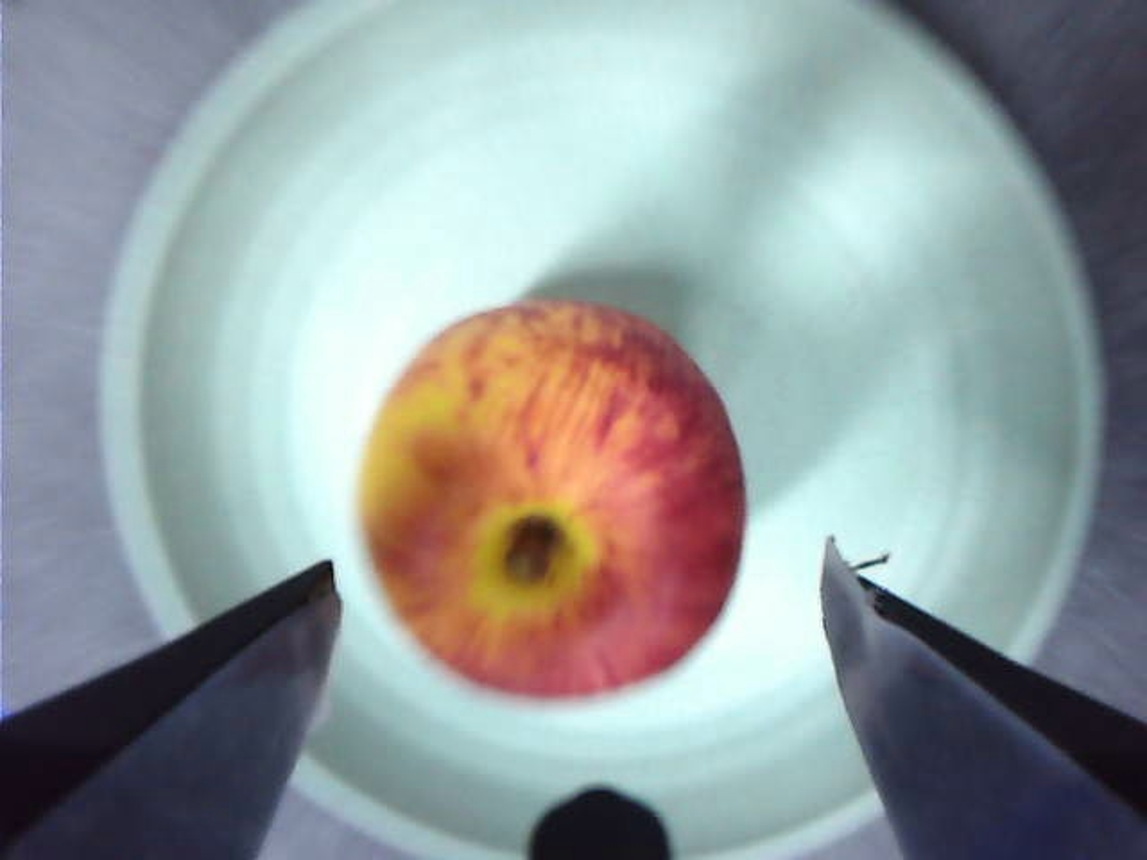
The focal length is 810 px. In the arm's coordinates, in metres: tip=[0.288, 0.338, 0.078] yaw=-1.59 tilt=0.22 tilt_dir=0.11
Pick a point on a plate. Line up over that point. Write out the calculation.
Plate: at (778, 178)
Going straight down, the gripper lands at: (586, 583)
Offset right in the picture ≈ 0.038 m
Offset up in the picture ≈ 0.072 m
Picture right, in the arm's axes = (cos(yaw), sin(yaw)) = (cos(-1.59), sin(-1.59)) = (-0.019, -1.000)
Picture up, in the arm's axes = (-sin(yaw), cos(yaw)) = (1.000, -0.019)
Move = offset right × picture right + offset up × picture up = 0.038 × (-0.019, -1.000) + 0.072 × (1.000, -0.019) = (0.071, -0.039) m
New position = tip + move = (0.288, 0.338) + (0.071, -0.039) = (0.359, 0.299) m
Length of the move = √(0.071² + (-0.039)²) = 0.081 m
Lined up already (within 0.02 m)? 0.081 ≥ 0.02, so no
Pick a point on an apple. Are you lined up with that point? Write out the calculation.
Apple: at (551, 488)
Going straight down, the gripper lands at: (586, 583)
Offset right in the picture ≈ -0.005 m
Offset up in the picture ≈ 0.018 m
Picture right, in the arm's axes = (cos(yaw), sin(yaw)) = (cos(-1.59), sin(-1.59)) = (-0.019, -1.000)
Picture up, in the arm's axes = (-sin(yaw), cos(yaw)) = (1.000, -0.019)
Move = offset right × picture right + offset up × picture up = -0.005 × (-0.019, -1.000) + 0.018 × (1.000, -0.019) = (0.018, 0.005) m
New position = tip + move = (0.288, 0.338) + (0.018, 0.005) = (0.306, 0.343) m
Length of the move = √(0.018² + 0.005²) = 0.019 m
Lined up (within 0.02 m)? 0.019 < 0.02, so yes
